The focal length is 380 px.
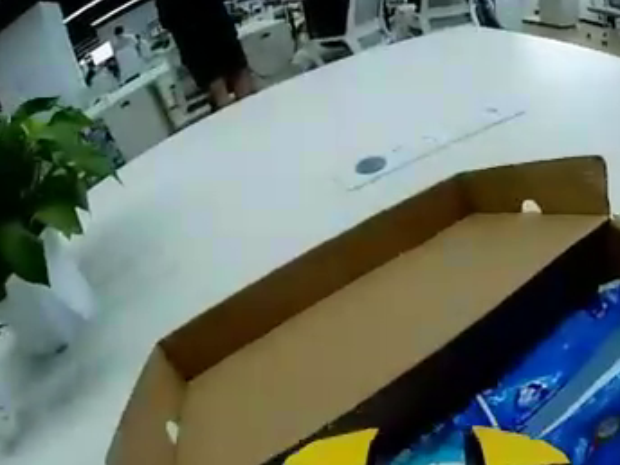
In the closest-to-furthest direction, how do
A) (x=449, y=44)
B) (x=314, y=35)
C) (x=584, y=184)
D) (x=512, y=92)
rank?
(x=584, y=184)
(x=512, y=92)
(x=449, y=44)
(x=314, y=35)

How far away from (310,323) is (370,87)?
22.61 inches

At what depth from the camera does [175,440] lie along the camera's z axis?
7.83 inches

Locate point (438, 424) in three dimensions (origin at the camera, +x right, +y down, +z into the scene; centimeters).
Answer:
(6.2, 9.9, 17.0)

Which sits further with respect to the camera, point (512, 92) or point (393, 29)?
point (393, 29)

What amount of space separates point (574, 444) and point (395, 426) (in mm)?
89

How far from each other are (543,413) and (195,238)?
1.434ft

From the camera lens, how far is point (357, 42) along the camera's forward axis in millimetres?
2310

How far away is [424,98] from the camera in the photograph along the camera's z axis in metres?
0.60

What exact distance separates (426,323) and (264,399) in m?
0.10

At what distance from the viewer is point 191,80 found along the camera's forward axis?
9.181ft

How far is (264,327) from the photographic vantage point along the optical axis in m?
0.29

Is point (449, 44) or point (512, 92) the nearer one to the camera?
point (512, 92)

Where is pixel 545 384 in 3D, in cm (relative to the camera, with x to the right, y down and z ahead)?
(11.4, 7.7, 15.3)

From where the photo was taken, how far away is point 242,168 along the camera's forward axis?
0.59 m

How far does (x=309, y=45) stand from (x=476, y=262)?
275.5 cm

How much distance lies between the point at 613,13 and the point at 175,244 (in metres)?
4.59

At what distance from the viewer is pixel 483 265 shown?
21.0cm

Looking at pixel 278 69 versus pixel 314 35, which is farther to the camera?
pixel 278 69

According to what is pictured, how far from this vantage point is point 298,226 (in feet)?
1.39

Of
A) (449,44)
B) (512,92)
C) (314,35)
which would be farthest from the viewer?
(314,35)

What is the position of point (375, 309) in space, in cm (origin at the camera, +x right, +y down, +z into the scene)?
(4.1, 4.8, 23.6)

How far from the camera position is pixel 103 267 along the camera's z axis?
536 millimetres
